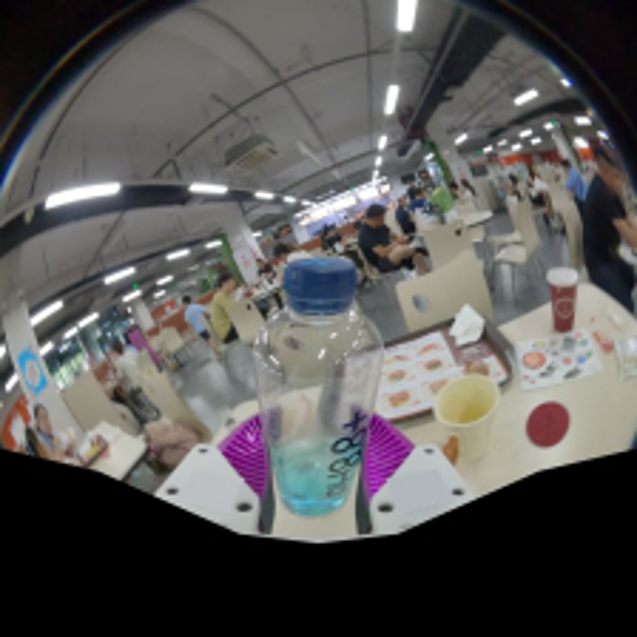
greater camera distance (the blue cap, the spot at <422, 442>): spot at <422, 442>
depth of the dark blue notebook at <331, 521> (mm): Not in view.
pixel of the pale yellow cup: <464, 416>
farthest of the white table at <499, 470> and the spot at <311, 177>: spot at <311, 177>
